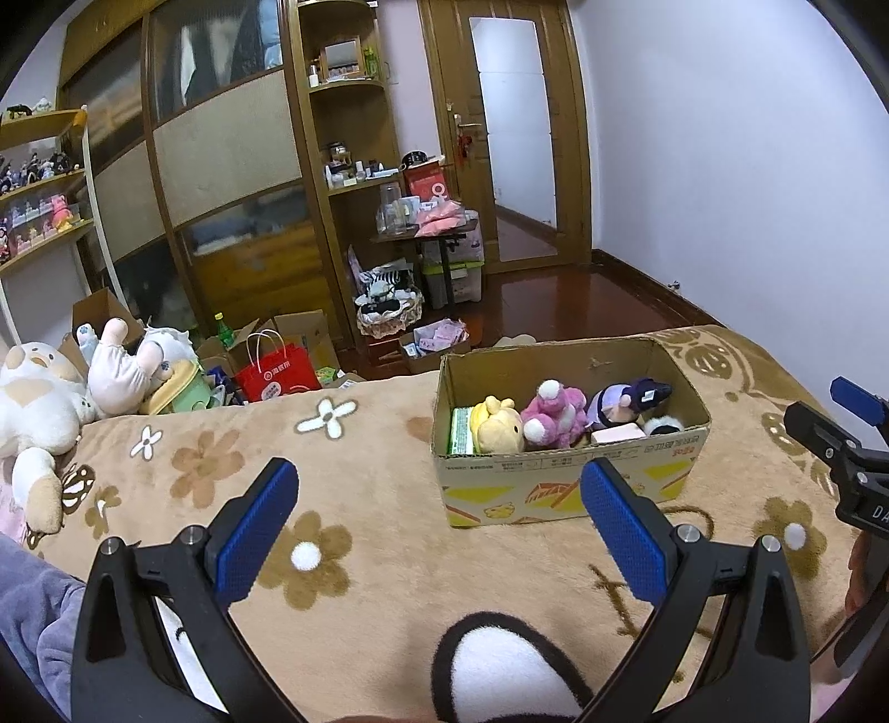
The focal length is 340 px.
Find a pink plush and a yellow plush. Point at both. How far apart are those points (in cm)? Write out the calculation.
Pink plush: at (554, 420), depth: about 31.7 cm
Yellow plush: at (495, 422), depth: about 28.9 cm
Difference in the image plane: about 6.3 cm
Depth difference = 31.7 - 28.9 = 2.8 cm
Distance = sqrt(difference in the image plane^2 + depth difference^2) = sqrt(6.3^2 + 2.8^2) = 6.9 cm
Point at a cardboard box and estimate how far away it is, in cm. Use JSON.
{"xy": [529, 485], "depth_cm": 26.2}
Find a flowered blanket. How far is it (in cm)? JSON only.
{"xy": [365, 578], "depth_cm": 27.2}
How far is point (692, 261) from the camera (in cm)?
123.8
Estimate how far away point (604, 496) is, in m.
0.09
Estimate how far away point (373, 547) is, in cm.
30.1
